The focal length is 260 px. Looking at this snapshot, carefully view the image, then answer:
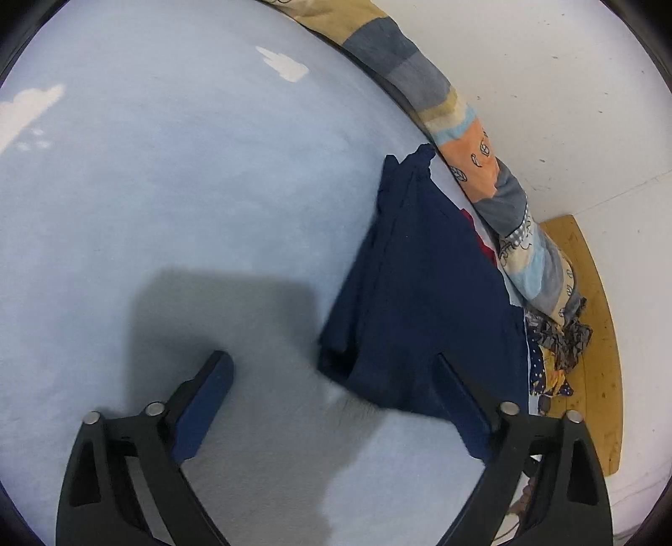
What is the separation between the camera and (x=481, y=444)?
0.061 metres

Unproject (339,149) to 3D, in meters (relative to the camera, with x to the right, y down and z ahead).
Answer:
(0.005, -0.126, 0.230)

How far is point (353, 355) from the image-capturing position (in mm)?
152

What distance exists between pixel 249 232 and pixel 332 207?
7.7 centimetres

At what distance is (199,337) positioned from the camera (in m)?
0.102

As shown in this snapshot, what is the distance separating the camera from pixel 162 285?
0.319ft

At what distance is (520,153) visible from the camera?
2.805 ft

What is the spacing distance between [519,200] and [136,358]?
76.5 cm

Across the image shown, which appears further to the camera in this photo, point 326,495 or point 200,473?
point 326,495

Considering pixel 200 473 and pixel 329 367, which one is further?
pixel 329 367

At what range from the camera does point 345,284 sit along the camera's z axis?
0.570 ft

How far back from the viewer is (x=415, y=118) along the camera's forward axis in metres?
0.462

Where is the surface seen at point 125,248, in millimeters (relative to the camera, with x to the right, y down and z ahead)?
(-95, -14, 88)

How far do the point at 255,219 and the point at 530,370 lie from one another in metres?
0.912

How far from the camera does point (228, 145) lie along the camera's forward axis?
0.471ft

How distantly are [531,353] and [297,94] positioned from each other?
37.26 inches

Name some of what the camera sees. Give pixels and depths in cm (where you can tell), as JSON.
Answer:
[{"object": "navy garment", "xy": [423, 294]}, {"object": "pale blue bedsheet", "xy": [168, 188], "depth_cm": 11.0}, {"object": "patchwork bolster", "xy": [475, 151], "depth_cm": 47.7}]
